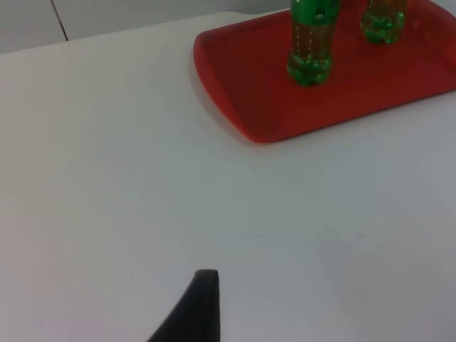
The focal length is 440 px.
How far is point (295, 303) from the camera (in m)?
0.412
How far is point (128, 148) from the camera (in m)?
0.549
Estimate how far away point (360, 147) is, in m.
0.534
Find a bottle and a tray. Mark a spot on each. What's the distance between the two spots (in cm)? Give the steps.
Bottle: pixel (314, 17), depth ~ 51.9 cm
Tray: pixel (239, 57), depth ~ 65.3 cm
Difference across the image ~ 8.6 cm
Depth difference = 65.3 - 51.9 = 13.4 cm
Straight-line distance = sqrt(difference across the image**2 + depth difference**2) = sqrt(8.6**2 + 13.4**2) = 15.9 cm
